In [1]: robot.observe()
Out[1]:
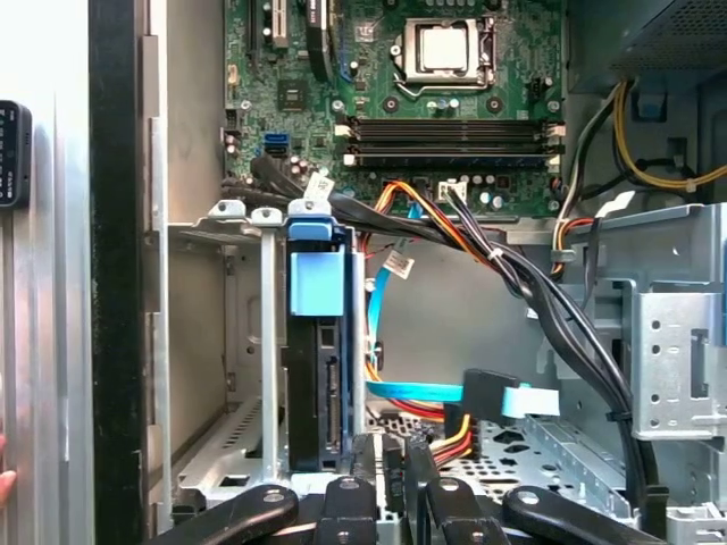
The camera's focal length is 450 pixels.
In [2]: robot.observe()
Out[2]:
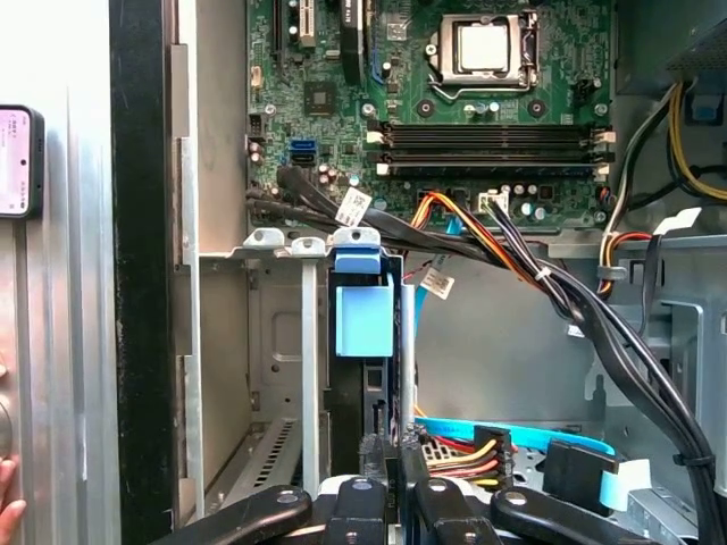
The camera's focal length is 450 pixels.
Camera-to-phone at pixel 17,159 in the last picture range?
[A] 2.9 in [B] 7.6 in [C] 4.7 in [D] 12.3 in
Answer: [D] 12.3 in
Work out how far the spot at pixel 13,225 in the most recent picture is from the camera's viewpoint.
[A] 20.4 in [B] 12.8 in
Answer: [B] 12.8 in
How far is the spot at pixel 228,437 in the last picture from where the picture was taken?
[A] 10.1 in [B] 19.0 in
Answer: [A] 10.1 in
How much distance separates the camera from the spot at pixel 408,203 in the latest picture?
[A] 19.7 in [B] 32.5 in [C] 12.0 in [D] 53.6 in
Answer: [C] 12.0 in
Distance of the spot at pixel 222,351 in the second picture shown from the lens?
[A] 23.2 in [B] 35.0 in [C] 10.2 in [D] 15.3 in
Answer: [C] 10.2 in
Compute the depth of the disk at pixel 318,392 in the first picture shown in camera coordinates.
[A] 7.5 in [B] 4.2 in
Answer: [A] 7.5 in
